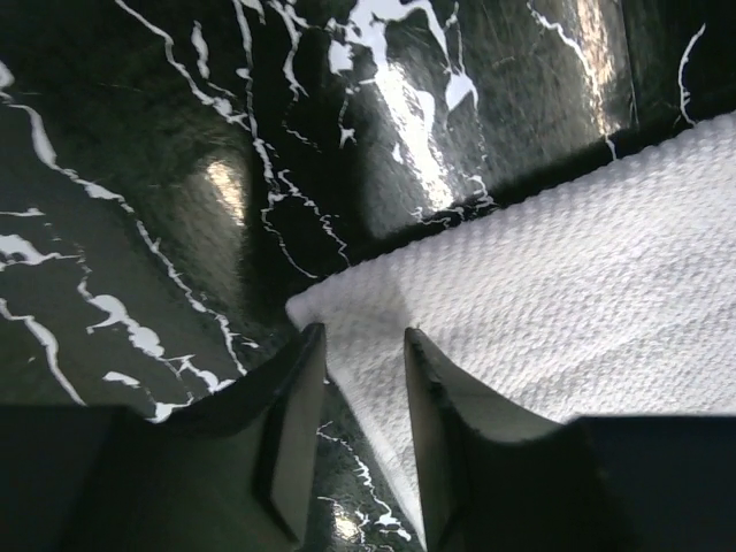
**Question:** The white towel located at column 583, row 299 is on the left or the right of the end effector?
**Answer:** Right

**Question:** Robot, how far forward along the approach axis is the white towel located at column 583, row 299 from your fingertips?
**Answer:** 1.4 centimeters

